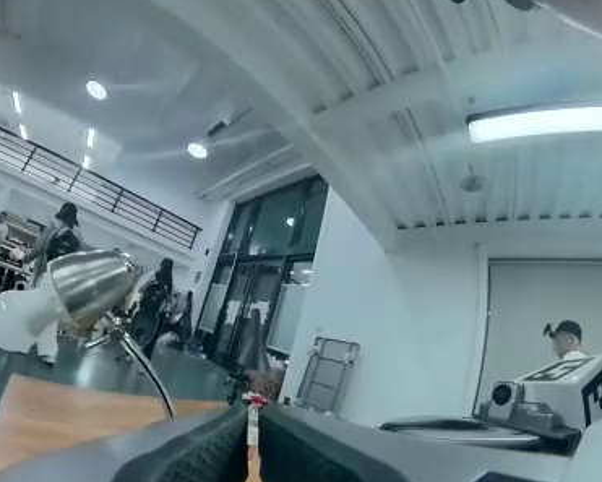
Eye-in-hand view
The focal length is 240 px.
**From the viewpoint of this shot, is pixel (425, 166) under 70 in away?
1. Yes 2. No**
2

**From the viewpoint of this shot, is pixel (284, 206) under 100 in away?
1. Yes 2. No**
2

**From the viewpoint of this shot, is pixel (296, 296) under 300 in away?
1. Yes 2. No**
1

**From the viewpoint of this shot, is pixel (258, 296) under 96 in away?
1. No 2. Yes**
1

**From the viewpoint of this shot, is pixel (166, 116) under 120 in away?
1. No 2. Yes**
1

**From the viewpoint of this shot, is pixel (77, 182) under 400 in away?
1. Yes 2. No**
1

